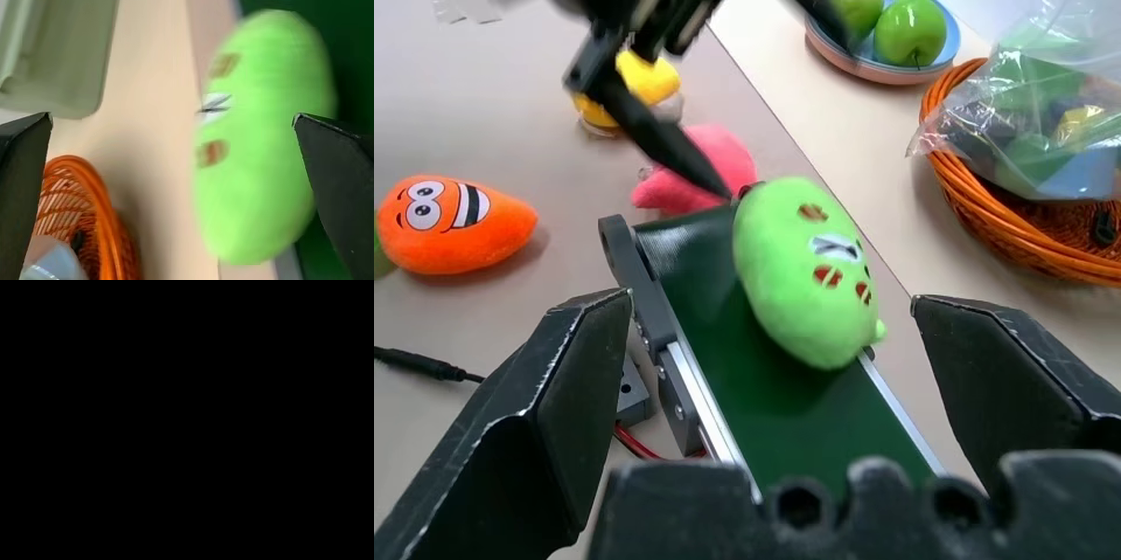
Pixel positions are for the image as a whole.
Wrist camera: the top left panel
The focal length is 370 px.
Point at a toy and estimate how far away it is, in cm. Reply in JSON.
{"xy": [262, 149], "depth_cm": 15.0}
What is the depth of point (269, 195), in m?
0.15
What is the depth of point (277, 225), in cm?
14.9
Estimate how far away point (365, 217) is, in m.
0.07
